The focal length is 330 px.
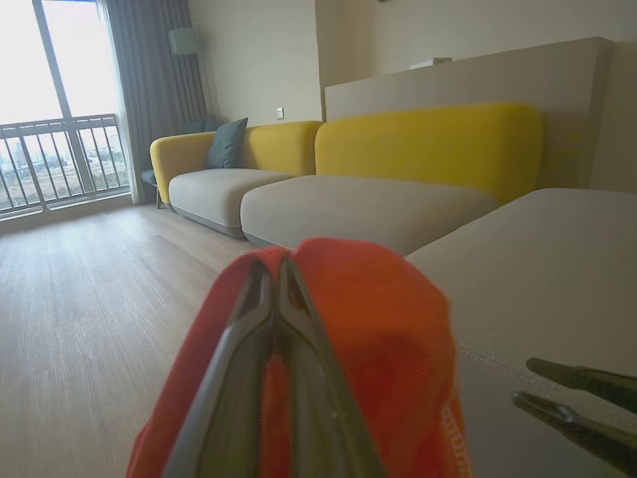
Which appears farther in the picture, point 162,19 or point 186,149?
point 162,19

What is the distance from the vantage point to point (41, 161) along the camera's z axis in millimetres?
2869

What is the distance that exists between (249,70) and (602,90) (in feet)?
8.291

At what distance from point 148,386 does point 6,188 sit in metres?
3.167

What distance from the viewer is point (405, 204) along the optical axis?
118.5 centimetres

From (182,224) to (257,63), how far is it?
1.577 metres

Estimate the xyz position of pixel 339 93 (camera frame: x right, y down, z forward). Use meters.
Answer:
(0.138, -1.001, 2.228)

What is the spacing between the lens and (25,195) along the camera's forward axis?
2.813 metres

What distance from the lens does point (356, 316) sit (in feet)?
0.359

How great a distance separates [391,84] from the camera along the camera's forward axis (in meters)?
1.924

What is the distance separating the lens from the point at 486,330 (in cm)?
51.8

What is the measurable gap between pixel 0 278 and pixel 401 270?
2.491m

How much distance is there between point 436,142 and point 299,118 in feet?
4.639

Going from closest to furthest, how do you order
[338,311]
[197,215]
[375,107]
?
[338,311] → [375,107] → [197,215]

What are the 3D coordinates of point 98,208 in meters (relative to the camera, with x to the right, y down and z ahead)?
(-2.261, -0.308, 3.099)

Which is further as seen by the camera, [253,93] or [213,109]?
[213,109]

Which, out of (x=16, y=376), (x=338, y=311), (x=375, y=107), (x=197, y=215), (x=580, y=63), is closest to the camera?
(x=338, y=311)

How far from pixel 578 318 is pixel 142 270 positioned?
5.893ft

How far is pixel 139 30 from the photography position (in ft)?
9.782

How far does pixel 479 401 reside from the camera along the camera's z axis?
50.1 cm

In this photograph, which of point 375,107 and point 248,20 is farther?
point 248,20

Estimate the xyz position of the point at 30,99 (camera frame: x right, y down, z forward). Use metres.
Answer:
(-2.736, -1.326, 2.715)

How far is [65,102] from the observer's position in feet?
9.583
